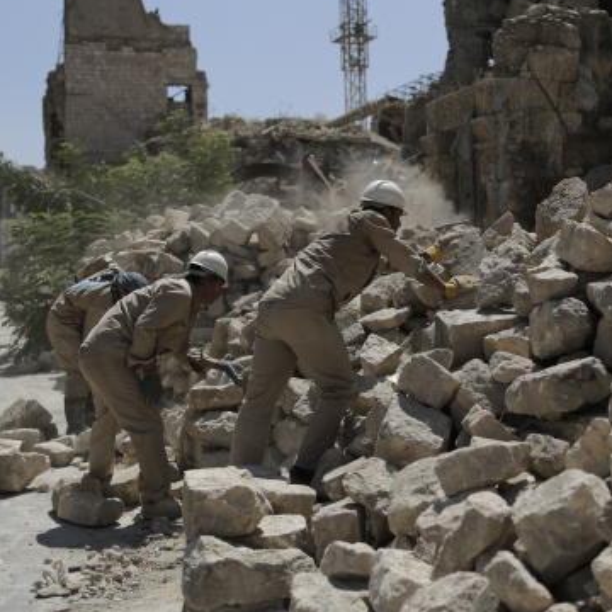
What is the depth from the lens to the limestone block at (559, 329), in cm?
463.3
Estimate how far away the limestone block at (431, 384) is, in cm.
494.5
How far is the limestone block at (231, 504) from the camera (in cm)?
428.9
